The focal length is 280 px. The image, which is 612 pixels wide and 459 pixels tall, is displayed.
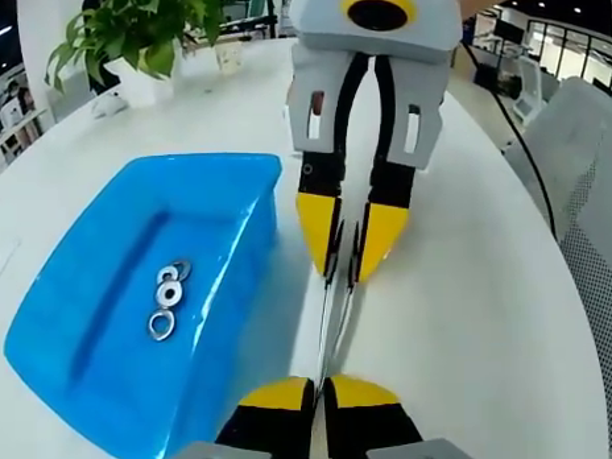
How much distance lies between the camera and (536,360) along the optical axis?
0.361 feet

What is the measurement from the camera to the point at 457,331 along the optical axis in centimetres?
13.2

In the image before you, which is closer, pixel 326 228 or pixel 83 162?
pixel 326 228

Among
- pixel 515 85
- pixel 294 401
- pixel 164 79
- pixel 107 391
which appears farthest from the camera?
pixel 515 85

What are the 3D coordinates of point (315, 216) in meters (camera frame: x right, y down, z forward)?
(0.005, -0.007, 0.147)

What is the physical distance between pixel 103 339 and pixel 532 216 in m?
0.360

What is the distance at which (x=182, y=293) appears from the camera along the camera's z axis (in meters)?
0.149

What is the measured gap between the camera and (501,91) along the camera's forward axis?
10.864 feet

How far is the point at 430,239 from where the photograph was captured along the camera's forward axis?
0.184 m

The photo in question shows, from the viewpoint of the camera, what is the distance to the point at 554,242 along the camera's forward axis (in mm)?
178

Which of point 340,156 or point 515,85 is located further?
point 515,85

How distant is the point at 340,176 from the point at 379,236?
0.037 metres

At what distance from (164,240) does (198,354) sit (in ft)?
0.419

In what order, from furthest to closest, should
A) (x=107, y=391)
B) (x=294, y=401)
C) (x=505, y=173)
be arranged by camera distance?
(x=505, y=173)
(x=107, y=391)
(x=294, y=401)

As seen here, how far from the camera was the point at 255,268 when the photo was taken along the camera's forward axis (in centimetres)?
15.1

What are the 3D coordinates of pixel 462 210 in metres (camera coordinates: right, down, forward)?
(0.131, -0.018, 0.207)

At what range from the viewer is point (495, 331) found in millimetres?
129

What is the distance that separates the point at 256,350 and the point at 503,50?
541.2 cm

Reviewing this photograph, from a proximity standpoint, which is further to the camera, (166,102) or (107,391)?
(166,102)

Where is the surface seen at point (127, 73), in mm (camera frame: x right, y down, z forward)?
(-368, -330, 419)

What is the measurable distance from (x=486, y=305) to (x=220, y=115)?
395 mm

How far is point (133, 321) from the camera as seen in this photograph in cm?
13.9

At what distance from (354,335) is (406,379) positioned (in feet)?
0.119
